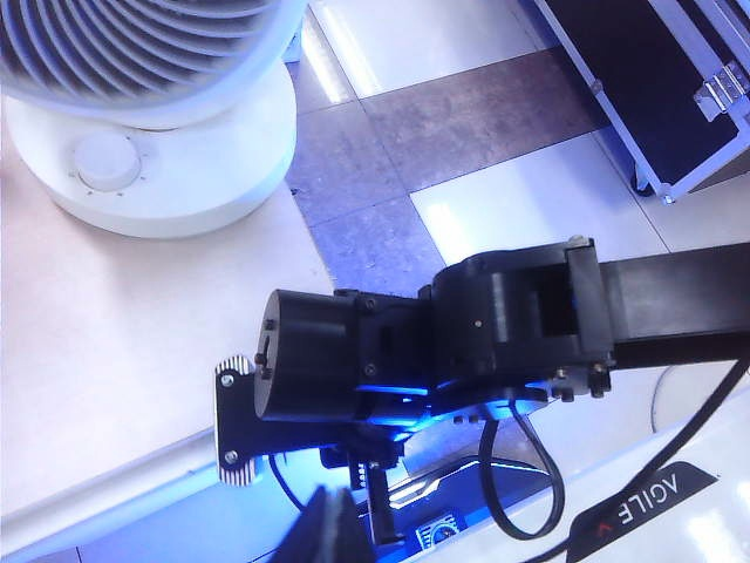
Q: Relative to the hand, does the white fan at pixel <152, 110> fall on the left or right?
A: left
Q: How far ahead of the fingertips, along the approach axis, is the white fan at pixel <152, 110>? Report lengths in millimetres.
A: 220
